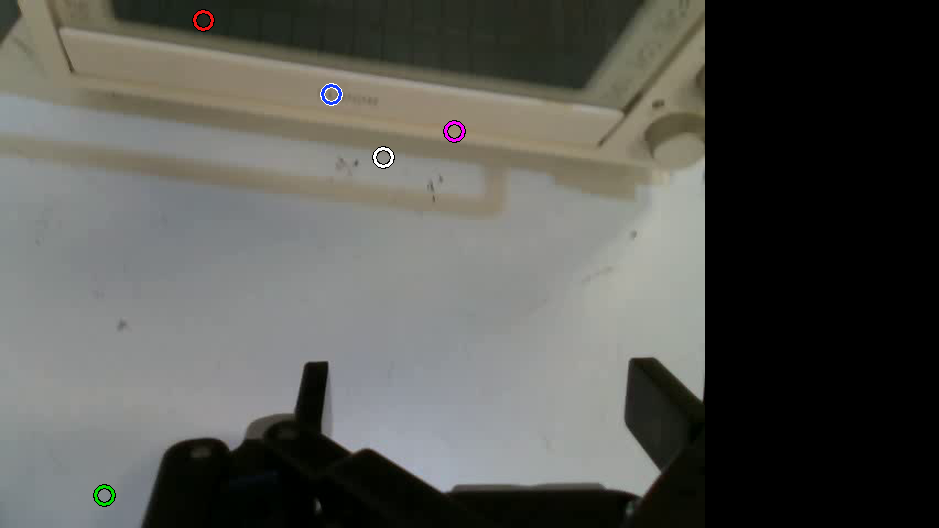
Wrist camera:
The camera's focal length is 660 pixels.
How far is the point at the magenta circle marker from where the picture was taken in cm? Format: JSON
{"estimate_cm": 51.0}
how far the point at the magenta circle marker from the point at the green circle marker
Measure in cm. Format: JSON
{"estimate_cm": 34.8}
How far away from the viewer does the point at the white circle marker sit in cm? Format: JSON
{"estimate_cm": 53.7}
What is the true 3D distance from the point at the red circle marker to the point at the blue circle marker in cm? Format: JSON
{"estimate_cm": 9.9}
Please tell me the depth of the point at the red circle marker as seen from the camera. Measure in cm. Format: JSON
{"estimate_cm": 43.9}
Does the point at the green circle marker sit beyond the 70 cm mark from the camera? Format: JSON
{"estimate": false}
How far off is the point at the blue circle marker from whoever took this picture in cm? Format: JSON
{"estimate_cm": 47.9}
